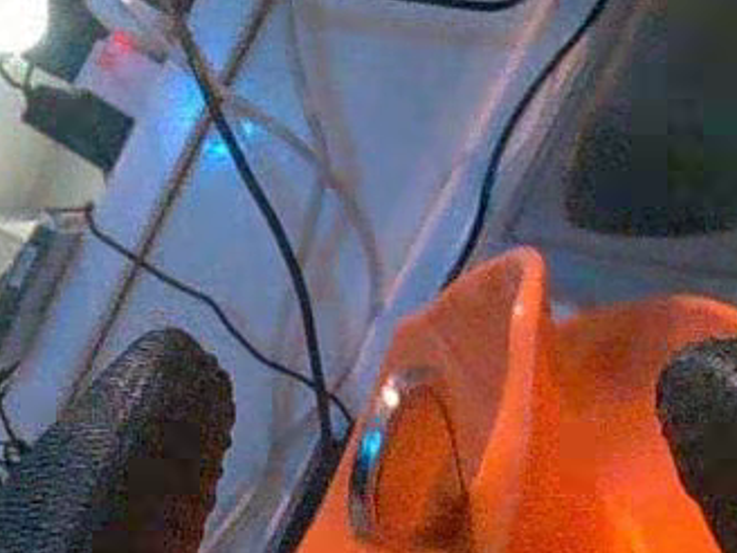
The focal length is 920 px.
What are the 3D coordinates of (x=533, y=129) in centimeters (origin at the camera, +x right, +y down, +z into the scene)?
(10.8, -9.5, 59.3)

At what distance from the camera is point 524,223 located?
506mm

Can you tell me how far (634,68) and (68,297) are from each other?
1.238 ft

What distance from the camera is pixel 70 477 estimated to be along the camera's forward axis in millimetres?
76

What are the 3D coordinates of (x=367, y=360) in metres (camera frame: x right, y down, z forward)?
(0.000, 0.058, 0.619)

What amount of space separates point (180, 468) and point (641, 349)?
17.2 centimetres

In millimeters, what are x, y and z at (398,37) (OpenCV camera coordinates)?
(21, -157, 607)

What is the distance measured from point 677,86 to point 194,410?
1.576ft

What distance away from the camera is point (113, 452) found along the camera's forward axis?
0.079m

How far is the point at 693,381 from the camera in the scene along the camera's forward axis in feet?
0.330

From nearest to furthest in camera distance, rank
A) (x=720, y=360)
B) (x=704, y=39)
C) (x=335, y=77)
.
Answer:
(x=720, y=360), (x=704, y=39), (x=335, y=77)

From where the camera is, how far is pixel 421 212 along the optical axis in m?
0.622

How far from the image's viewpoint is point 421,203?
0.622 meters

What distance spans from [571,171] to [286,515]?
0.951 ft

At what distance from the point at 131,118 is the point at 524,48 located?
0.906 feet

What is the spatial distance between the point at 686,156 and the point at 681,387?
442 mm

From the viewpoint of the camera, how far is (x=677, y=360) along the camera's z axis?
10.6cm

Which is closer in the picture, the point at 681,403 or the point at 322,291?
the point at 681,403

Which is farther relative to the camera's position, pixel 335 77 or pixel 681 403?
pixel 335 77

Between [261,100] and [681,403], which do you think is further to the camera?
[261,100]

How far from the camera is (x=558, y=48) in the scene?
597 mm

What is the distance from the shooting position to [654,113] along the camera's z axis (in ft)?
1.698

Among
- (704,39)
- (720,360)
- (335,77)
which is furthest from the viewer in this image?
(335,77)
